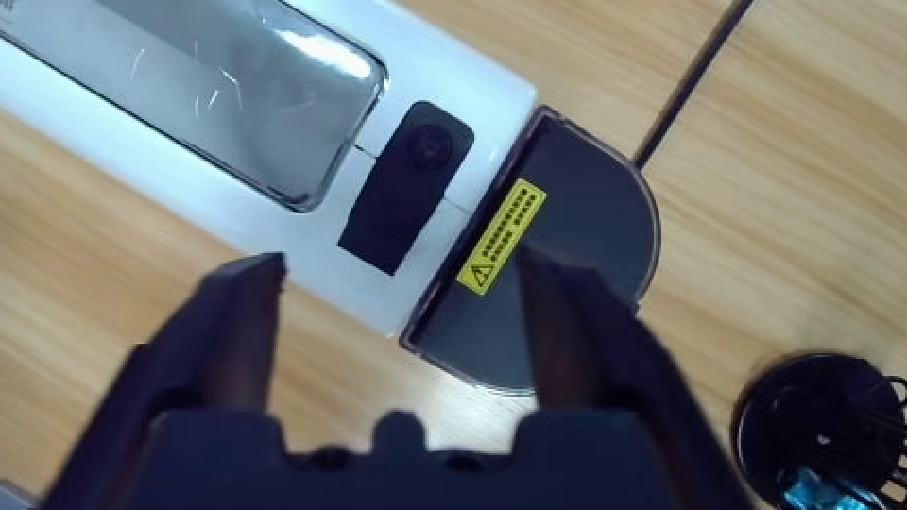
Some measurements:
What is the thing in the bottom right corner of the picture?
A round black base with thin wire-like parts
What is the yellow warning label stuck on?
It is on the dark, rounded end section of the white appliance.
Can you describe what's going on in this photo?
A dark two-fingered gripper is held over a light wood-grain surface. Below it is a white appliance with a shiny panel and a dark rounded end, and a round black object with thin wire-like parts sits off to one side.
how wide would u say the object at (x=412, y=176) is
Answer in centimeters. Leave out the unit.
2.1
